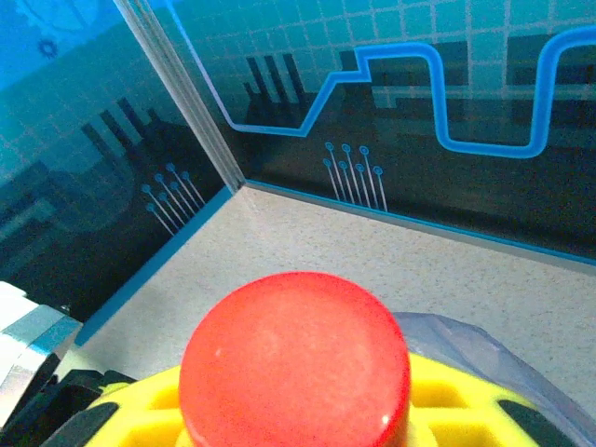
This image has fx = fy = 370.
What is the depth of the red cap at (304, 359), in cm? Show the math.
Actual size ~ 3.6 cm
Edge pixels: (182, 359), (408, 359)
Size in pixels = 408 - 182 = 226 px
Distance from the camera = focal length * actual size / size in pixels = 370 * 3.6 / 226 = 5.9 cm
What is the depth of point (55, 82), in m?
0.622
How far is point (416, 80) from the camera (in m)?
0.468
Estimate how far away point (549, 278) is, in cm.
48.0
